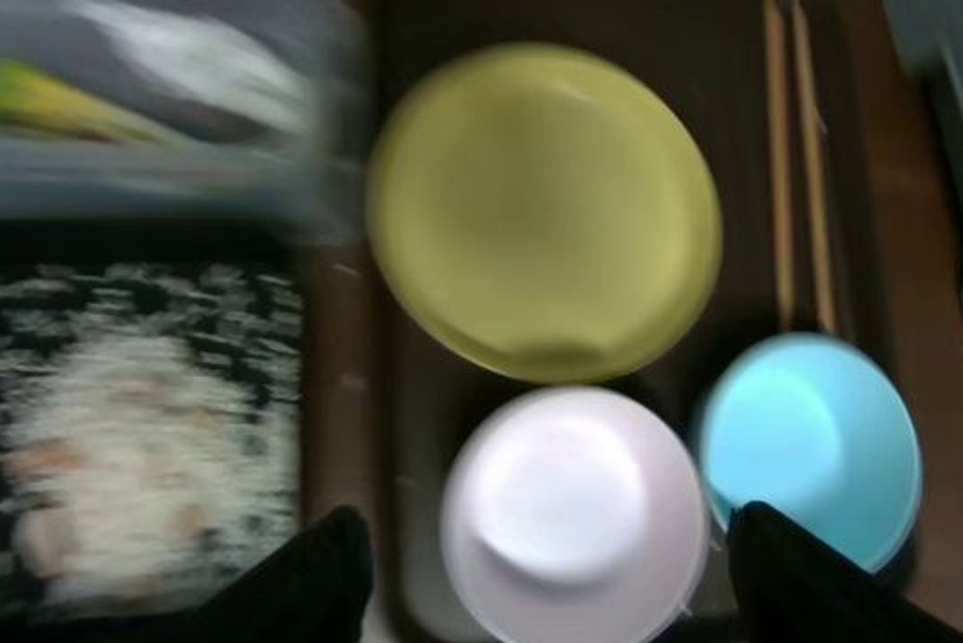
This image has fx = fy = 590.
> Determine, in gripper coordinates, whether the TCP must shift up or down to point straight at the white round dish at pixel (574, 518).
down
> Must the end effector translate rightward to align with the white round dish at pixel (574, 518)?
yes
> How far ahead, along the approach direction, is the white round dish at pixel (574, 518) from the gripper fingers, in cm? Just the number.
16.1
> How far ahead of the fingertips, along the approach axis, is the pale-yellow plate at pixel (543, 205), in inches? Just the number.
10.1
